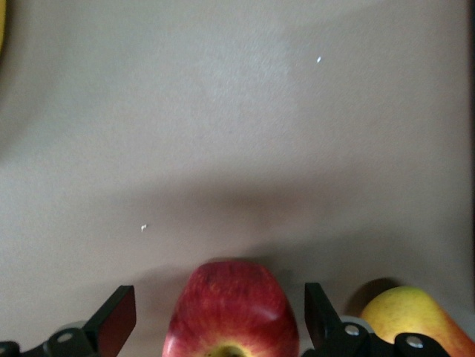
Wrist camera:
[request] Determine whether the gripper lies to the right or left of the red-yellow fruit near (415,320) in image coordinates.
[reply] Left.
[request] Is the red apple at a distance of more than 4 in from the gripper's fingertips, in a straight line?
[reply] No.
